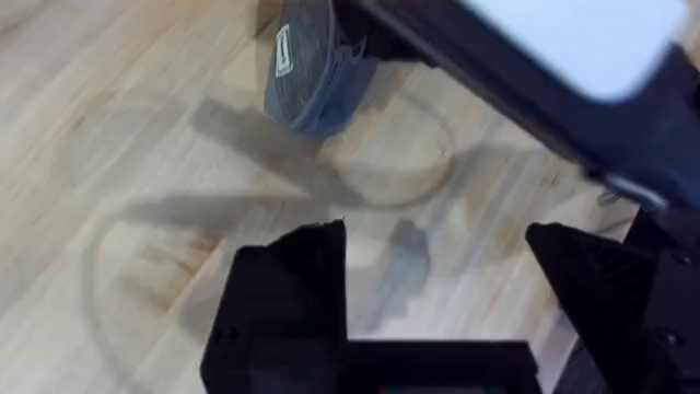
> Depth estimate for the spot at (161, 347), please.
about 32 cm
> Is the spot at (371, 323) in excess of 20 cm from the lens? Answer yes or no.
yes
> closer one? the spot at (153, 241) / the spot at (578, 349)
the spot at (153, 241)
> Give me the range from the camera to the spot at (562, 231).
about 18 cm
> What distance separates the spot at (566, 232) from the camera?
about 18 cm
